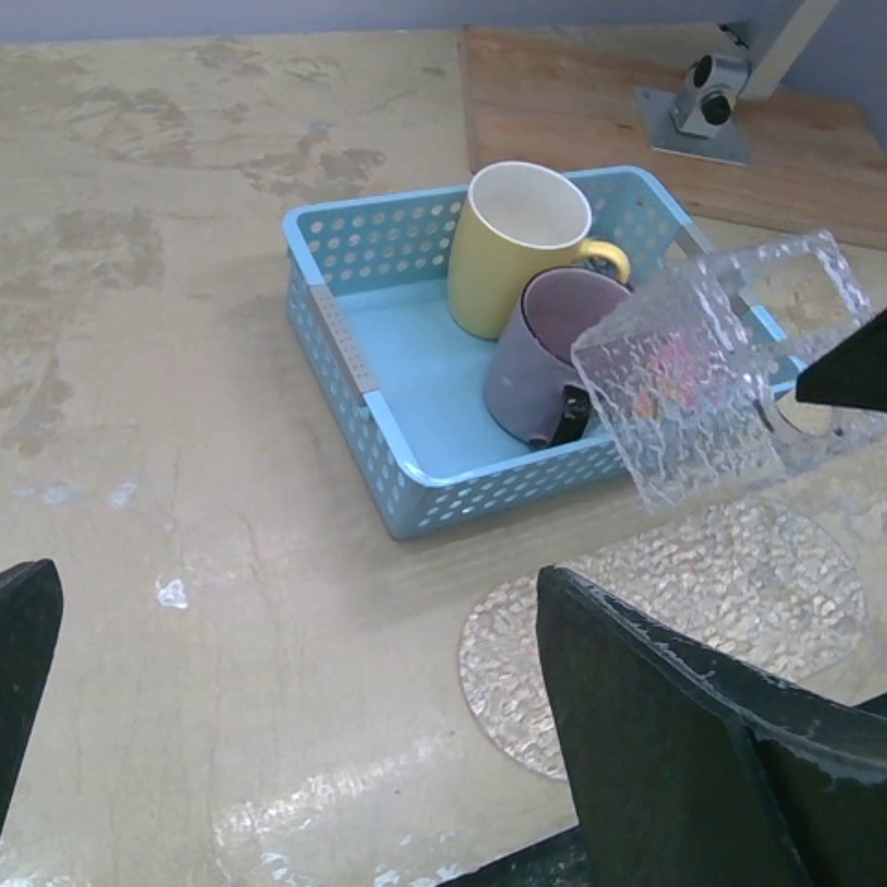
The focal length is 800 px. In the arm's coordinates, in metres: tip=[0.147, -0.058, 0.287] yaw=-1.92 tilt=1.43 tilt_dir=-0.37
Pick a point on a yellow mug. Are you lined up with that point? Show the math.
Yellow mug: at (523, 226)
Spot straight below the gripper: (222, 823)
Offset right in the picture ~ 0.170 m
Offset up in the picture ~ 0.362 m
Picture right, in the arm's axes = (cos(yaw), sin(yaw)) = (cos(-1.92), sin(-1.92)) = (-0.342, -0.940)
Picture up, in the arm's axes = (-sin(yaw), cos(yaw)) = (0.940, -0.342)
Move = offset right * picture right + offset up * picture up = 0.170 * (-0.342, -0.940) + 0.362 * (0.940, -0.342) = (0.282, -0.284) m
Target = tip + move = (0.147, -0.058) + (0.282, -0.284) = (0.429, -0.342) m
Length of the move = sqrt(0.282**2 + (-0.284)**2) = 0.400 m
Lined up (within 0.02 m)? 0.400 >= 0.02, so no
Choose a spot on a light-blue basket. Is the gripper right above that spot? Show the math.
Light-blue basket: at (398, 364)
Spot straight below the gripper: (222, 823)
Offset right in the picture ~ 0.098 m
Offset up in the picture ~ 0.292 m
Picture right, in the arm's axes = (cos(yaw), sin(yaw)) = (cos(-1.92), sin(-1.92)) = (-0.342, -0.940)
Picture up, in the arm's axes = (-sin(yaw), cos(yaw)) = (0.940, -0.342)
Move = offset right * picture right + offset up * picture up = 0.098 * (-0.342, -0.940) + 0.292 * (0.940, -0.342) = (0.241, -0.192) m
Target = tip + move = (0.147, -0.058) + (0.241, -0.192) = (0.388, -0.250) m
Length of the move = sqrt(0.241**2 + (-0.192)**2) = 0.308 m
Lined up (within 0.02 m)? 0.308 >= 0.02, so no
